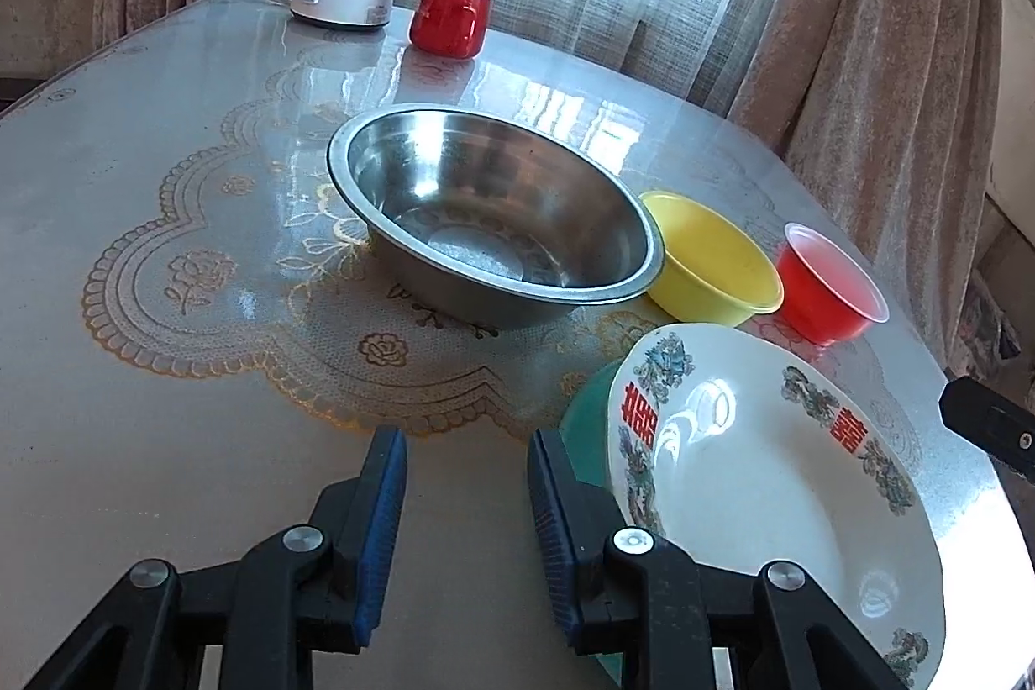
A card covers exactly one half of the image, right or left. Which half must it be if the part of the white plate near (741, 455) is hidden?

Right

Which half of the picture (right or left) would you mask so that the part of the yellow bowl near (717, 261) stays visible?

Left

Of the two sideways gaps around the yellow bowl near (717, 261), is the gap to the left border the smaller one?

No

